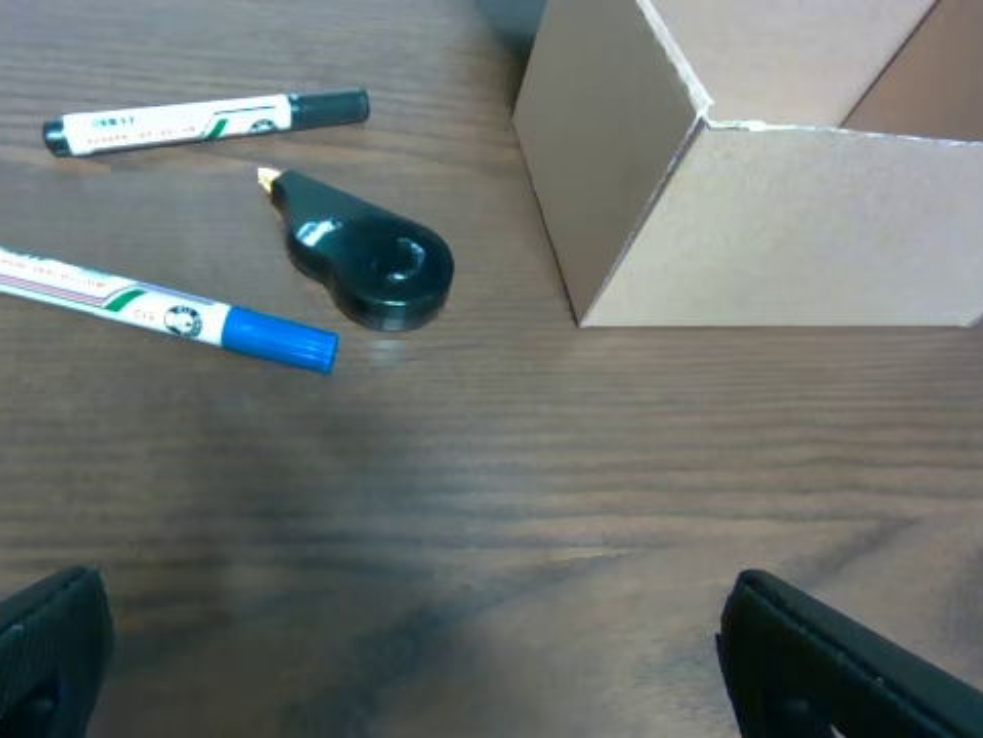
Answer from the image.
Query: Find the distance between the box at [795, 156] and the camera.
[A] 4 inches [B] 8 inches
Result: [B]
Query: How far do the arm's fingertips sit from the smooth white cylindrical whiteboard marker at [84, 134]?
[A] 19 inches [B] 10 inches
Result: [B]
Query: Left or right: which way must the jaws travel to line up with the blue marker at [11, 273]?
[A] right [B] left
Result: [B]
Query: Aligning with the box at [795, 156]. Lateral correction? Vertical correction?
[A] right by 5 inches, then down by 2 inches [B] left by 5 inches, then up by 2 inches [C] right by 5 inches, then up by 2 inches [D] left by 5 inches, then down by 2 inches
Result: [C]
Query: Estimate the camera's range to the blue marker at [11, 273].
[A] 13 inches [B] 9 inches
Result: [B]
